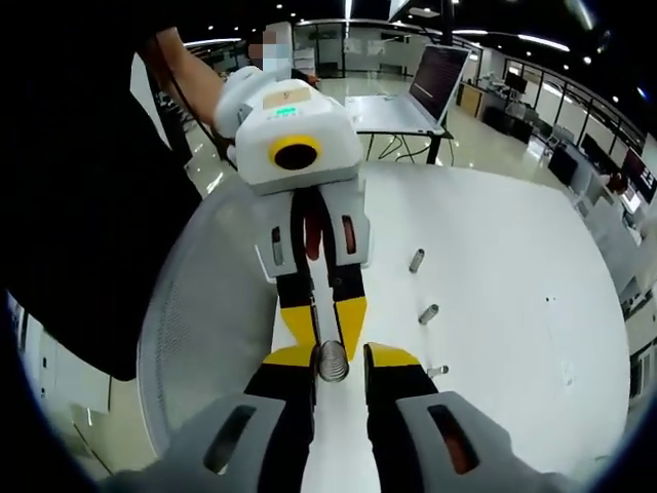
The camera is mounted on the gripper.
Q1. What is the depth value of the thin metal pin at pixel x=428, y=314, in meters? Round it. Answer in a sentence.
A1. In this image, the depth of the thin metal pin at pixel x=428, y=314 is roughly 0.29 meters.

Q2. From the viewpoint of this shot, is the point at x=462, y=271 under 0.2 meters away? Reply YES or NO.
A2. NO

Q3. What's the range from the camera to the point at x=507, y=216, in meters? Round it. Answer in a sentence.
A3. The depth of the point at x=507, y=216 is 0.47 meters.

Q4. I want the depth gap: how far behind the point at x=319, y=171 is the point at x=329, y=407, in meters? Round it. Answer in a sentence.
A4. From the viewpoint, the point at x=329, y=407 is farther than the point at x=319, y=171 by approximately 0.12 meters.

